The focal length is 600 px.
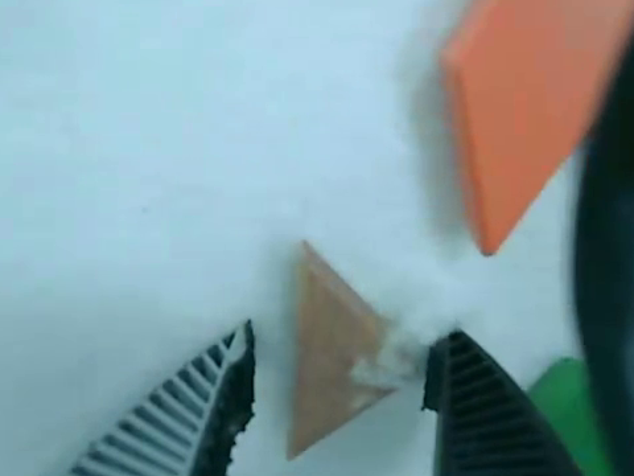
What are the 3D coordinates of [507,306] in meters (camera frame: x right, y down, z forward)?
(0.038, 0.014, 0.121)

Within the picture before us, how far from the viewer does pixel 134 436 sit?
0.303 feet

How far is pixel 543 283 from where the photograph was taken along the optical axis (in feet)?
0.390

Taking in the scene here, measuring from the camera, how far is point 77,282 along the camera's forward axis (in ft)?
0.386

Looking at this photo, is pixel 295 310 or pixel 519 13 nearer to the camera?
pixel 519 13

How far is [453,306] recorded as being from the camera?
0.396 feet

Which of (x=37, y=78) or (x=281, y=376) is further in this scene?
(x=281, y=376)

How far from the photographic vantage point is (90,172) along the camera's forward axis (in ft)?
0.356

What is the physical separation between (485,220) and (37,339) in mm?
93

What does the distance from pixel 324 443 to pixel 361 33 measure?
0.287ft

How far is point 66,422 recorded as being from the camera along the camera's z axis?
5.19 inches

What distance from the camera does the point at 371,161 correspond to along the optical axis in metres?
0.108

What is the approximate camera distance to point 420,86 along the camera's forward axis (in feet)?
0.338

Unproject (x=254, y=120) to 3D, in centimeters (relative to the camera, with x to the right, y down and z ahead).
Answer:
(-1.1, -2.1, 10.5)

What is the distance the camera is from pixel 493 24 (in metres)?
0.093

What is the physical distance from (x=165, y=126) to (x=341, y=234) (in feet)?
0.125

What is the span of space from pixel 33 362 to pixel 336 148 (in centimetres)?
7.9

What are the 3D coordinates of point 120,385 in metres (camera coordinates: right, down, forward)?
(-0.043, 0.032, 0.128)

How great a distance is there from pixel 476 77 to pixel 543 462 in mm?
59

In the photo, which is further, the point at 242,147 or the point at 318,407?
the point at 318,407
